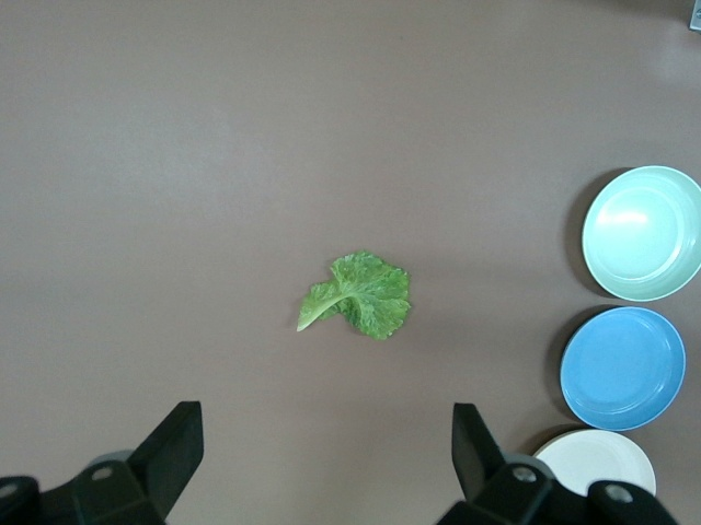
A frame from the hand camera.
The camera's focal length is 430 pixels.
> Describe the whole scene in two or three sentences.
A green leaf that looks like lettuce lies on a plain greyish-beige surface. Along the right side are three round dishes in mint green, blue and white. Two black gripper fingers reach in from the bottom of the view.
> What's the length of the vector from the lettuce at column 360, row 294 to the point at column 229, row 18, in centimeters? No need to be exact. Leave out the unit.
41
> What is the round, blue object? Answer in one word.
Plate
